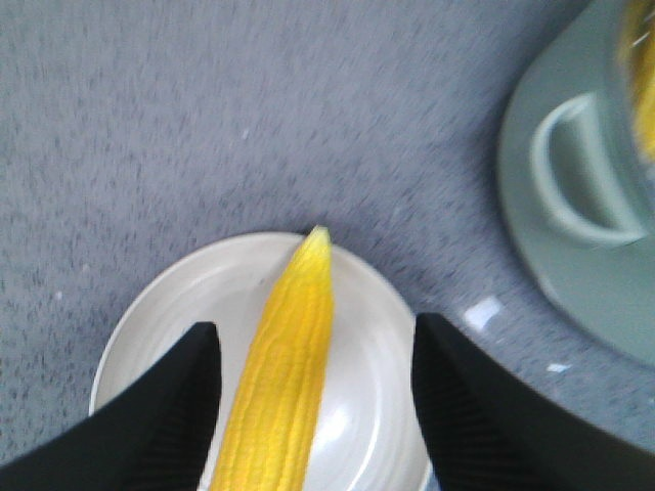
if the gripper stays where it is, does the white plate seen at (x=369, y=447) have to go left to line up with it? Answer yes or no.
Yes.
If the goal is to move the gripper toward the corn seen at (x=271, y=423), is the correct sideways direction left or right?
Left.
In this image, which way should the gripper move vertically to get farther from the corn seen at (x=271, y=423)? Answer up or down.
Up.
